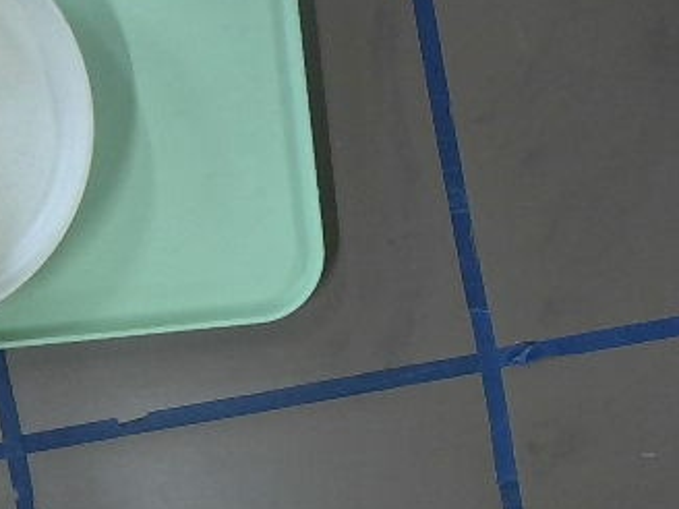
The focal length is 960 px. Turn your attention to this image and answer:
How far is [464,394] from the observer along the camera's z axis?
1.563 ft

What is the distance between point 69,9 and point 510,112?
22.3 centimetres

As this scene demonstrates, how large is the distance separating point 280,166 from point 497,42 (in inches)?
4.84

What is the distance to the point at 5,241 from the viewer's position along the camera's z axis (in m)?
0.49

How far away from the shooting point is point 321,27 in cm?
48.0

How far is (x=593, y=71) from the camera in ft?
1.54

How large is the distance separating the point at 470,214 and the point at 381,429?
0.383 feet

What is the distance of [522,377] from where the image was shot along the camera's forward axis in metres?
0.47

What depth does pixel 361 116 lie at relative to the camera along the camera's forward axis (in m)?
0.48

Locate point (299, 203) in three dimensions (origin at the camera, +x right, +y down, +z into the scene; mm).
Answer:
(-20, -25, 480)

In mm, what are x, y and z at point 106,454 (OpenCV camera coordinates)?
(-117, 101, 492)

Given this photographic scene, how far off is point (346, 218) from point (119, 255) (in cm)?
11.5

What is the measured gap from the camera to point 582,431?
0.47 meters

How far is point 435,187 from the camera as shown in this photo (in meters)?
0.48

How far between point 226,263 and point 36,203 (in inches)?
3.89

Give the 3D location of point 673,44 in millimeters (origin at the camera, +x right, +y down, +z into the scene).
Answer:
(164, -103, 466)

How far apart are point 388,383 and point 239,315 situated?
8.2cm

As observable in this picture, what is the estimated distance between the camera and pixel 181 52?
0.49 meters
